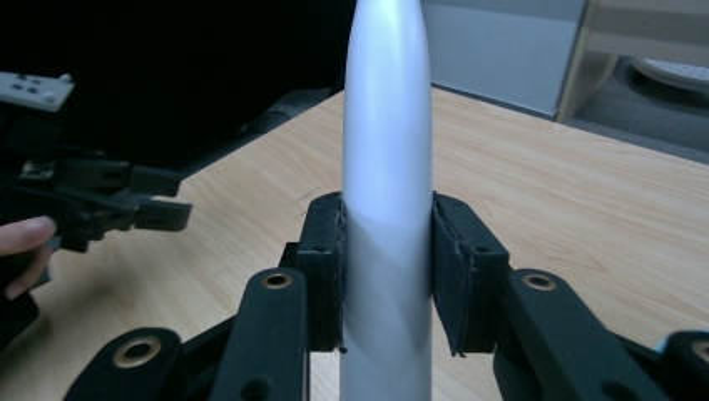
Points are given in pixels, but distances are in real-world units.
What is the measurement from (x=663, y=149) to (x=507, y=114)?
116.3 centimetres

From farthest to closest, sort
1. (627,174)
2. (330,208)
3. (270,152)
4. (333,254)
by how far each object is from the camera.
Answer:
(270,152), (627,174), (330,208), (333,254)

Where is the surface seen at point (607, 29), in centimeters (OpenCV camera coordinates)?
(77.5, -52.2, 110.0)

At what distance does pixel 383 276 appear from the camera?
0.295 ft

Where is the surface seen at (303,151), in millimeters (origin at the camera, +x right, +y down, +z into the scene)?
(-64, -62, 464)

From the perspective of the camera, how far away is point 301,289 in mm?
67

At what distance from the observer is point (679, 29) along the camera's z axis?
1.004 m

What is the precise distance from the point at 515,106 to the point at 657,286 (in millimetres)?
1264

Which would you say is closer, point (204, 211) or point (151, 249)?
point (151, 249)

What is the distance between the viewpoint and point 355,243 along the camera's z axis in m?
0.092

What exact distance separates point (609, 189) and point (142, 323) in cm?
44.3

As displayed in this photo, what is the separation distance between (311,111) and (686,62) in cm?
116.7

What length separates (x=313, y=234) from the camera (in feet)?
0.261

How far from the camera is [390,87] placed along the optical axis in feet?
0.298

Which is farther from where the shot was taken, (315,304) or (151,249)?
(151,249)

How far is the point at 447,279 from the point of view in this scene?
0.084 m

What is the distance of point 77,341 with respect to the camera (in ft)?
0.969
